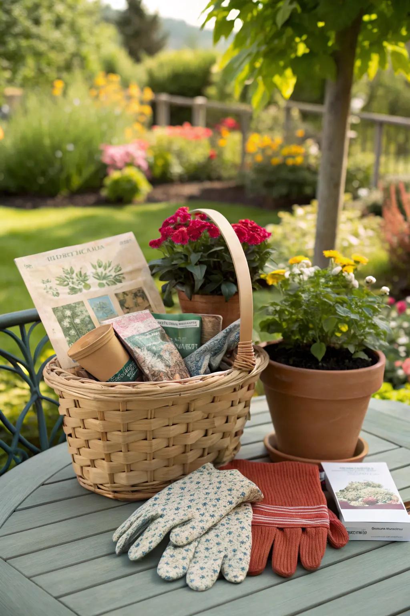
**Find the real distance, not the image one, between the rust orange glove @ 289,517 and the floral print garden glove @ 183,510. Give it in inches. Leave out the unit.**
5.9

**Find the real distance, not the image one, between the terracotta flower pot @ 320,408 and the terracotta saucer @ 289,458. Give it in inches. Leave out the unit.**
3.9

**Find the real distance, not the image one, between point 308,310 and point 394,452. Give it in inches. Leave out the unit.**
11.1

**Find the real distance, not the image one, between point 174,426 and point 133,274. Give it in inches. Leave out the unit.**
12.5

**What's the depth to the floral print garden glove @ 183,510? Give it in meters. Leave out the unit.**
1.256

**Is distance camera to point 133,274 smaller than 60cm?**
no

